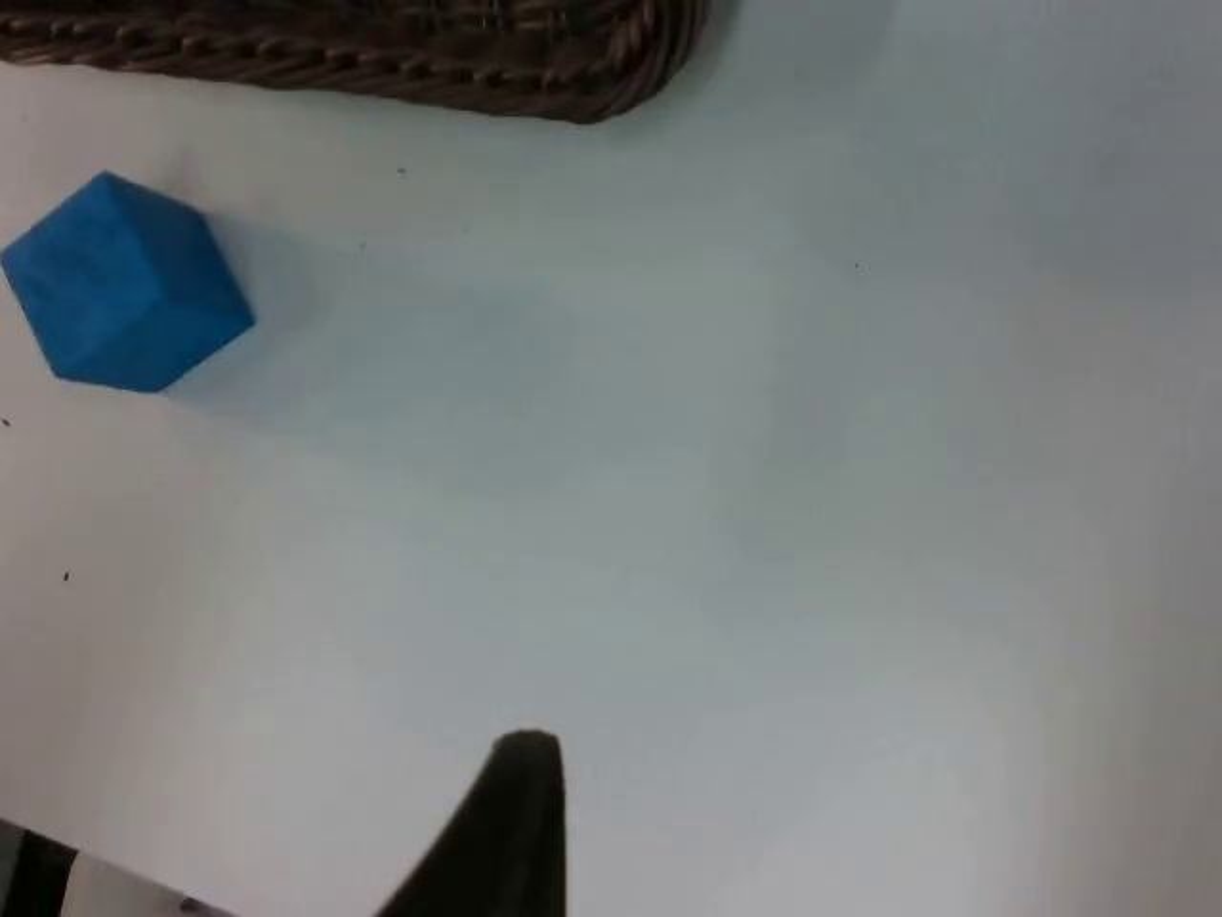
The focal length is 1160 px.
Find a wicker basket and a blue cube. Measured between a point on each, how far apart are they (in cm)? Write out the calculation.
Wicker basket: pixel (583, 62), depth ~ 32.6 cm
Blue cube: pixel (125, 287), depth ~ 37.3 cm
Gap across the image ~ 15.7 cm
Depth gap = 37.3 - 32.6 = 4.7 cm
Total distance = sqrt(gap across the image**2 + depth gap**2) = sqrt(15.7**2 + 4.7**2) = 16.4 cm
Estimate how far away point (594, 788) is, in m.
0.377
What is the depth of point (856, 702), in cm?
35.5
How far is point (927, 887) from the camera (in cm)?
34.8
